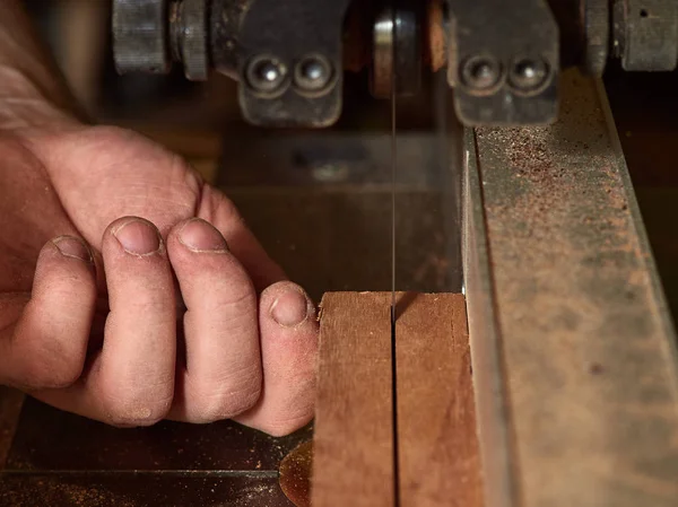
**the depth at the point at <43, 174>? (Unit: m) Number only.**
0.523

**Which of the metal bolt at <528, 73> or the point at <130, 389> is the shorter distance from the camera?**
metal bolt at <528, 73>

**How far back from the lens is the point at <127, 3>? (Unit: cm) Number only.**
40.0

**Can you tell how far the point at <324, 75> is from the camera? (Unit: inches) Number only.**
15.3

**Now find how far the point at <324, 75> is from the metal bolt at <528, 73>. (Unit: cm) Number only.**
5.5

